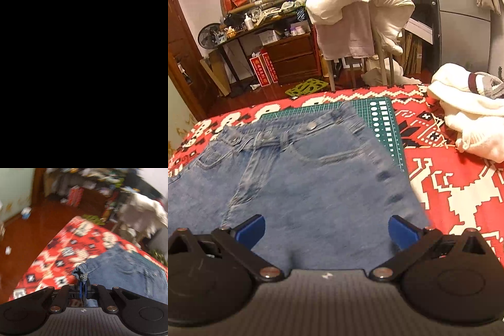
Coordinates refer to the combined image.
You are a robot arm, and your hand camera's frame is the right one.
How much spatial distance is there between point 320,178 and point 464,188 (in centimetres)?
19.6

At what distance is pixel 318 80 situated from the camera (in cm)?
155.4

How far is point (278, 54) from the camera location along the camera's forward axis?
1596 mm

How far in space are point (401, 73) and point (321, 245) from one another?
155.8 centimetres

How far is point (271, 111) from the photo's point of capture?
17.31 inches

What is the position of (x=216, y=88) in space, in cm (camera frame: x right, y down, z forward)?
(-167.0, -113.6, 216.4)

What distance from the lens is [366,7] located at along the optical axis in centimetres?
65.5

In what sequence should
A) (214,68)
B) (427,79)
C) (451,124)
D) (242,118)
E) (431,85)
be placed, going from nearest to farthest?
(451,124) < (431,85) < (242,118) < (427,79) < (214,68)

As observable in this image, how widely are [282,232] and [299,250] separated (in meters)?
0.033

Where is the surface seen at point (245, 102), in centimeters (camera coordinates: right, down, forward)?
(-94.7, -69.9, 180.1)

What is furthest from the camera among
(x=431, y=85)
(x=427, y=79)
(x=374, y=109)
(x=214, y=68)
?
(x=214, y=68)

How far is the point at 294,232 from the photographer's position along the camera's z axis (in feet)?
0.690

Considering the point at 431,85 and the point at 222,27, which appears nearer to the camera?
the point at 431,85

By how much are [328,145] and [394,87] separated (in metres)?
0.238

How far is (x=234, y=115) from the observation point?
482 mm

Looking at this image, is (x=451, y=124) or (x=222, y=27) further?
(x=222, y=27)

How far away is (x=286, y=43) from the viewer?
58.50 inches

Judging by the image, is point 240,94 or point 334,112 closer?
point 334,112

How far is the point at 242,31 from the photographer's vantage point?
1411 mm

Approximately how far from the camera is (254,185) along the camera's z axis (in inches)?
10.61

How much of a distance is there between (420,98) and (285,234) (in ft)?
1.166

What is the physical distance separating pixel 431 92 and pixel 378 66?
4.623 feet

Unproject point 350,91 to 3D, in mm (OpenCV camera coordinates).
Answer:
(34, -177, 422)
